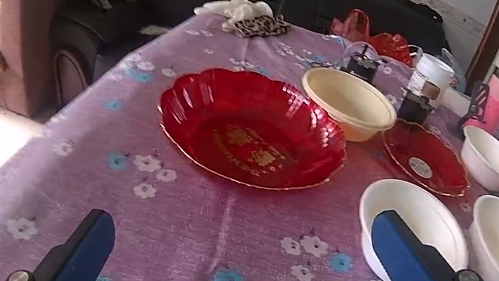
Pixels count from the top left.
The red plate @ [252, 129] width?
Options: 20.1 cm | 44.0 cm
20.1 cm

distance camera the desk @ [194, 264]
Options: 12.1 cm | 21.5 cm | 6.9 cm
21.5 cm

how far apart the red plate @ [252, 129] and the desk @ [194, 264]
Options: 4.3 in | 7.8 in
7.8 in

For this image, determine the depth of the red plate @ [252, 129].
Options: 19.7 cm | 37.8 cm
37.8 cm

